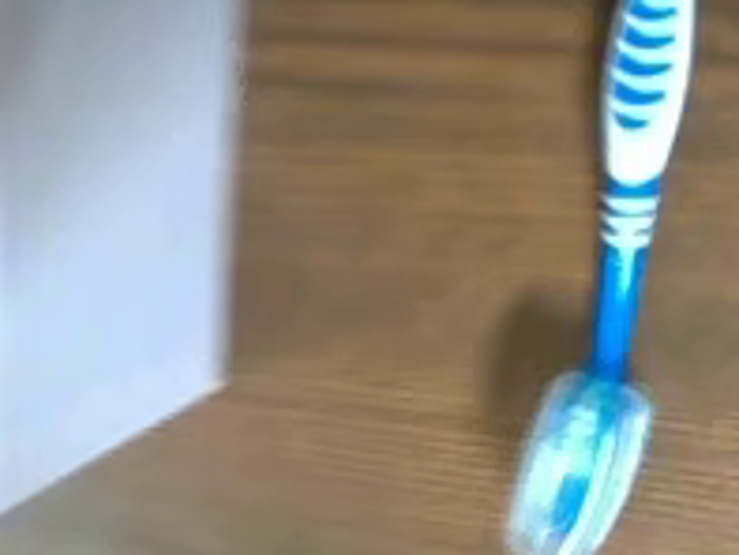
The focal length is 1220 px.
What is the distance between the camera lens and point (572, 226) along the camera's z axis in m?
0.241

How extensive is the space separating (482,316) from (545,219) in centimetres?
2.4

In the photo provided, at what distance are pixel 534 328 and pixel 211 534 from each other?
0.297 feet

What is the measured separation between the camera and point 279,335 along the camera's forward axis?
0.868 ft

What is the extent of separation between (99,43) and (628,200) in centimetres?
10.1

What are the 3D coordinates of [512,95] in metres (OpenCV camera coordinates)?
(0.027, -0.035, 0.240)

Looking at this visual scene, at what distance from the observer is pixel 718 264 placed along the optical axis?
0.234 metres

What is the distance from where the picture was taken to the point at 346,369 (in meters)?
0.261

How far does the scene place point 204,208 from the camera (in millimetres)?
249

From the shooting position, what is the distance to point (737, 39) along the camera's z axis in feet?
0.743

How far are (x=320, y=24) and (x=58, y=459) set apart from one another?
0.340 ft

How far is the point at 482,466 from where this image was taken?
25.5cm

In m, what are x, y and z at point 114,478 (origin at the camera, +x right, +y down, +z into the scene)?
(-0.061, 0.048, 0.285)

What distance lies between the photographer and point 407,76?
24.6 cm

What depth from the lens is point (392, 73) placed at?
247mm

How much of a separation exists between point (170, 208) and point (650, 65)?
0.302ft

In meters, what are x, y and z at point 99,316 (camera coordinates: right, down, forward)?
(-0.048, 0.007, 0.213)
